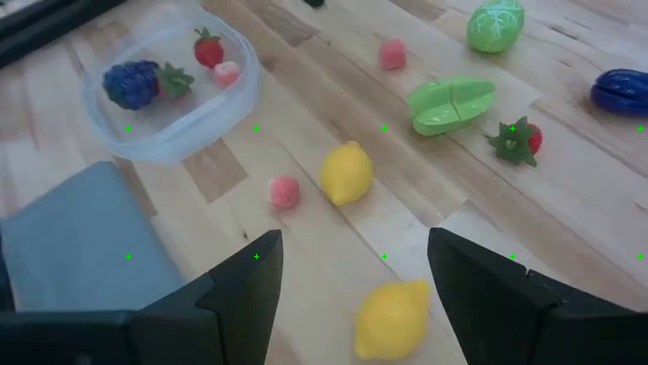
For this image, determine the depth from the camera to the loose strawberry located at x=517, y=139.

25.8 cm

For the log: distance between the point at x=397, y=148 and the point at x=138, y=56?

32.1 cm

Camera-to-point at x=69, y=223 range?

29.7 cm

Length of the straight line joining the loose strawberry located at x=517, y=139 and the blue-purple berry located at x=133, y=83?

36.7 cm

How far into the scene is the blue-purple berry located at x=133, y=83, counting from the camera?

34.1 cm

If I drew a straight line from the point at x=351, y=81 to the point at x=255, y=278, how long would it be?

30.7 cm

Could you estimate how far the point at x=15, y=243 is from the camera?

29.2 cm

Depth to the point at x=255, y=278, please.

7.6 cm

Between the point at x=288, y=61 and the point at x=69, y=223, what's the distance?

27.3 cm

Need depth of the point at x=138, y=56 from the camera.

38.7 cm

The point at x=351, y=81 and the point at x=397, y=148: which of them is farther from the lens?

the point at x=351, y=81

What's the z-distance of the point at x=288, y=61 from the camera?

38.0 cm

